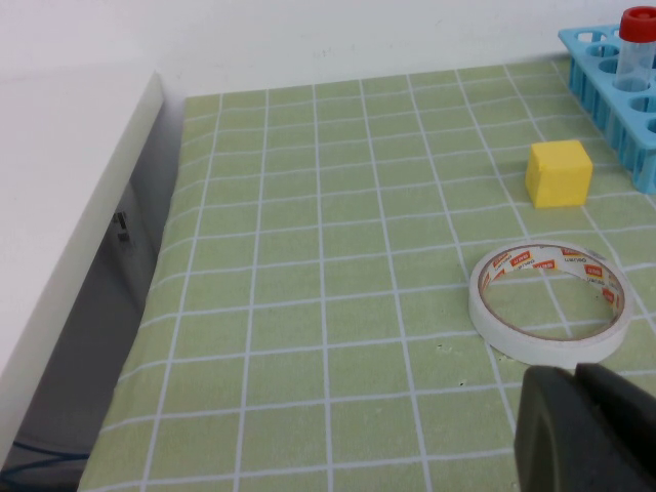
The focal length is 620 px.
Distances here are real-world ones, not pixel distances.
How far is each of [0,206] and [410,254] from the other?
325 millimetres

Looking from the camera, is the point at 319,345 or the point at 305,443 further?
the point at 319,345

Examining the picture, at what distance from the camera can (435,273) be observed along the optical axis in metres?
0.447

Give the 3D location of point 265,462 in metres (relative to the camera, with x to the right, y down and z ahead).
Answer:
(-0.035, 0.115, 0.344)

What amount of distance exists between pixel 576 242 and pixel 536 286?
2.32 inches

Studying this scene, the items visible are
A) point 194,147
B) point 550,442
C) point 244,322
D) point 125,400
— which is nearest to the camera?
point 550,442

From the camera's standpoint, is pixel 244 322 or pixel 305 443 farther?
pixel 244 322

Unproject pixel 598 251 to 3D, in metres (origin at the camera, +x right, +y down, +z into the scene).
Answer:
(0.190, -0.001, 0.447)

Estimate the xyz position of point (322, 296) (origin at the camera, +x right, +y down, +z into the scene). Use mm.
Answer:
(-5, 31, 441)

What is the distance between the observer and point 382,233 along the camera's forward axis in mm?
491

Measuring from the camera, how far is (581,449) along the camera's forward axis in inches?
3.29

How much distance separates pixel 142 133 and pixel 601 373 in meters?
0.594

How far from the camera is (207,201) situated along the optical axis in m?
0.555

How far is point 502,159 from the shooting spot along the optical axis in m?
0.556

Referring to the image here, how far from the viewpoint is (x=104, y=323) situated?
0.855m

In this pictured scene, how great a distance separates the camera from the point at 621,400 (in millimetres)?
98

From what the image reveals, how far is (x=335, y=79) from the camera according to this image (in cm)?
71.3

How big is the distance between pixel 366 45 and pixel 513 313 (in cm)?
39.4

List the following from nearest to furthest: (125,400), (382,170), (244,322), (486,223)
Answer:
(125,400)
(244,322)
(486,223)
(382,170)

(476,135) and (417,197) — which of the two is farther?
(476,135)

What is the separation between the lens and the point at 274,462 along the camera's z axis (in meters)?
0.343

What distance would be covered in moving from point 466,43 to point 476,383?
1.461ft

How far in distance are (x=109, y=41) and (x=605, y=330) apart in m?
0.583
